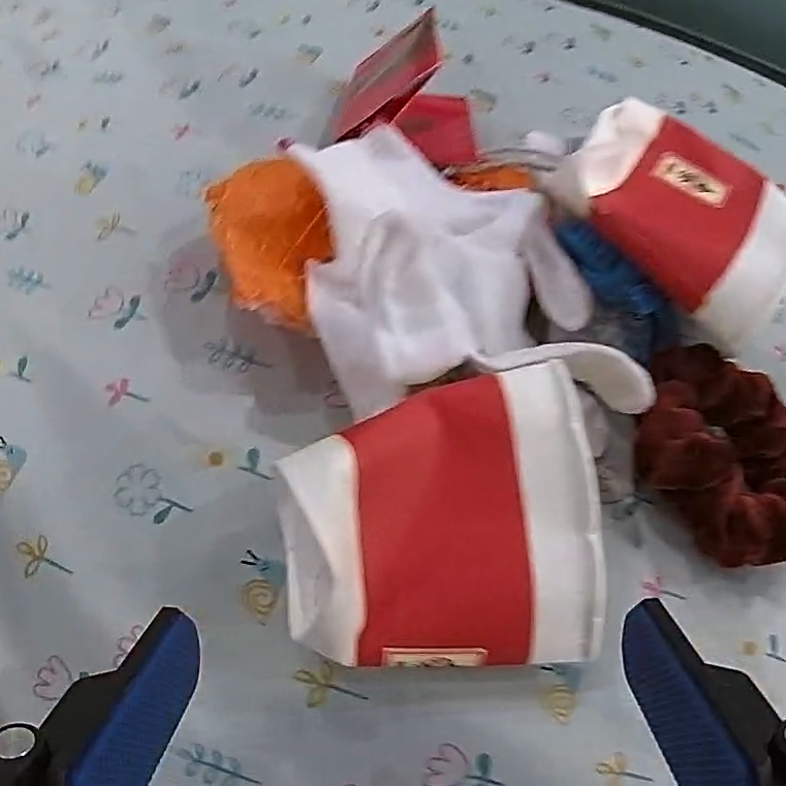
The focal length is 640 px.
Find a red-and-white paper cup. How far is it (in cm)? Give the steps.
Position in the image: (441, 530)
Edges: (284, 536), (599, 508)
Apparent span = √((599 - 284)² + (536 - 508)²) = 316 px
Real span ≈ 8.6 cm
Distance from the camera = focal length × real span / apparent span = 640 × 8.6 / 316 = 17.4 cm
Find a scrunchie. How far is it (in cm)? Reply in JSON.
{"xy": [722, 450], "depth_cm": 19.6}
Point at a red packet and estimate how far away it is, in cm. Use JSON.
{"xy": [389, 77], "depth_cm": 23.5}
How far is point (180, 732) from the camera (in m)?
0.163
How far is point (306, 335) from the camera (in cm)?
22.3
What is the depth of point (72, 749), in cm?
7.2
